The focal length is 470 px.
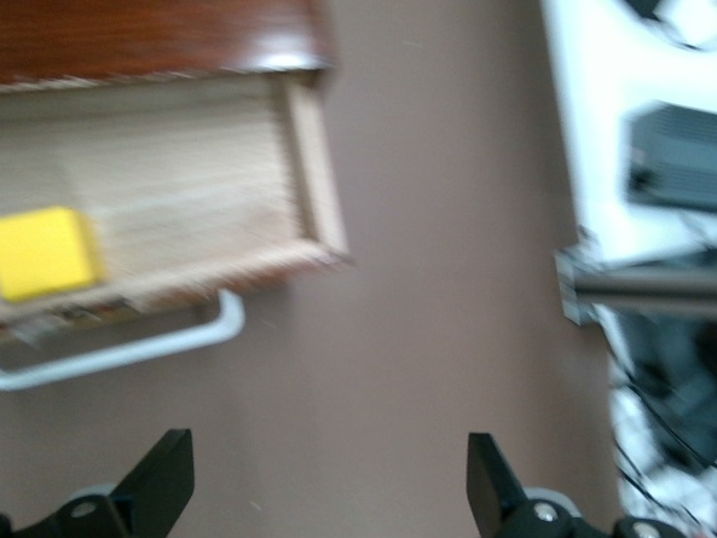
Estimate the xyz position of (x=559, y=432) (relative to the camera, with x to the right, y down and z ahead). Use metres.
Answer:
(0.252, 0.205, 0.578)

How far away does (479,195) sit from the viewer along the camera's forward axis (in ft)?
1.820

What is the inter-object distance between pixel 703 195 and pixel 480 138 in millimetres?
277

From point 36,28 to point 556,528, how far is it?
1.043 feet

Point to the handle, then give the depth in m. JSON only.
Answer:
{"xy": [110, 356], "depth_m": 0.356}

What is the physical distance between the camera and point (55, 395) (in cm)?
43.3

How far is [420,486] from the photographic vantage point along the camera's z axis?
0.527m

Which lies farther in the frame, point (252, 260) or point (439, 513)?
point (439, 513)

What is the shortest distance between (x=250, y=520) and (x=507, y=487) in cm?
44.2

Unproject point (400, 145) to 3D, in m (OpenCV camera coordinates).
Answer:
(0.048, -0.139, 0.530)

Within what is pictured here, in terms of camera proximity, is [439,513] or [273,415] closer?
[273,415]

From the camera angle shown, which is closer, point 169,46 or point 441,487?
point 169,46

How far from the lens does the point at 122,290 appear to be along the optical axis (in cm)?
30.1

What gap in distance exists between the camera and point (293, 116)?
1.079ft

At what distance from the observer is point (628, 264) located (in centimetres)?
53.3

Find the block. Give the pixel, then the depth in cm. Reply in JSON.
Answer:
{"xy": [39, 252], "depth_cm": 28.6}

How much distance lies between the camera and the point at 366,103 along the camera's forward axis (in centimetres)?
52.0

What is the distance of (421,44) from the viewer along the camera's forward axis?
0.539 m

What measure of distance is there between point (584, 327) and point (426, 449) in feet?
0.847

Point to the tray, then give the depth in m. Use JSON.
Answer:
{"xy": [181, 175], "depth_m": 0.346}
